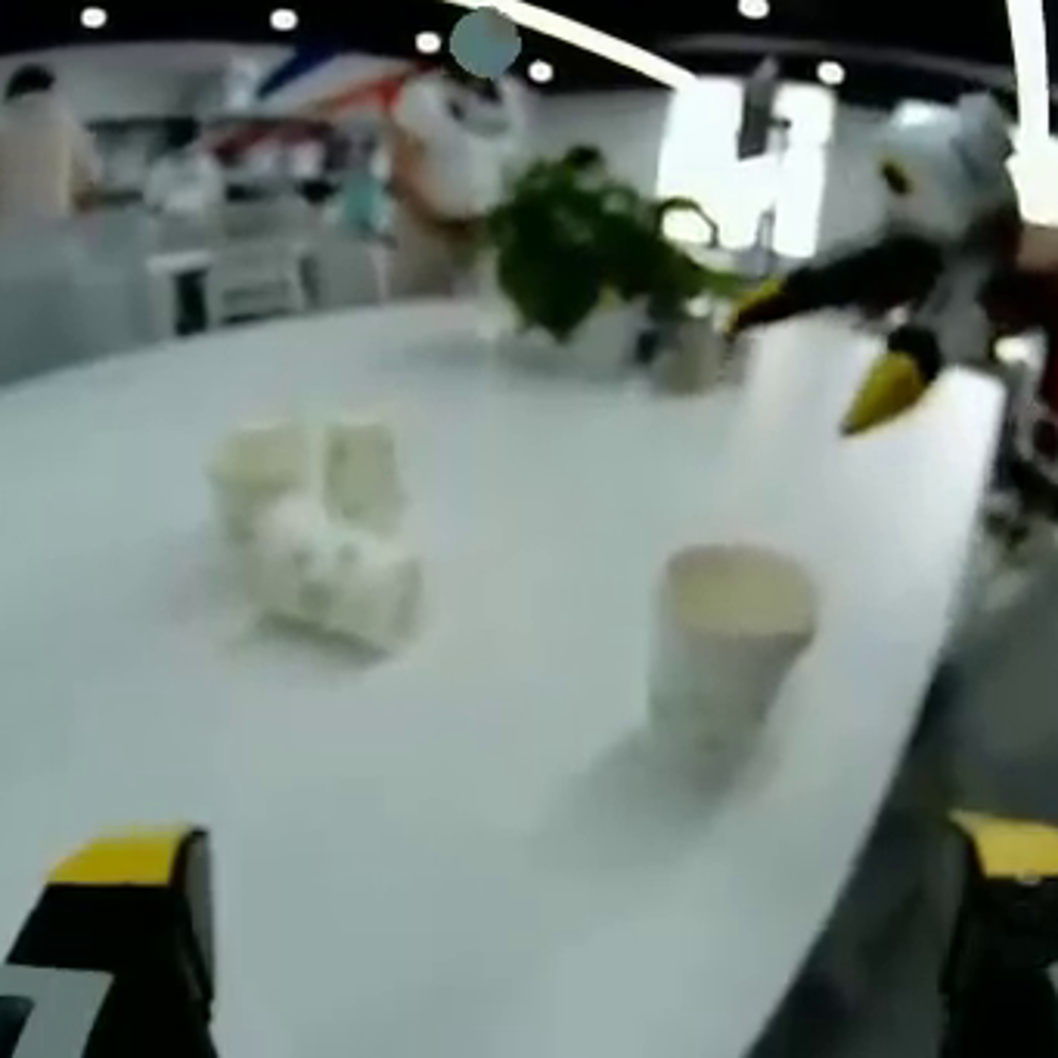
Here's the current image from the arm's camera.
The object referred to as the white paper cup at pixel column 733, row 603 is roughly 4 in long.
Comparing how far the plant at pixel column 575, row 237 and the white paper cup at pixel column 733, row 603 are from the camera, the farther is the plant.
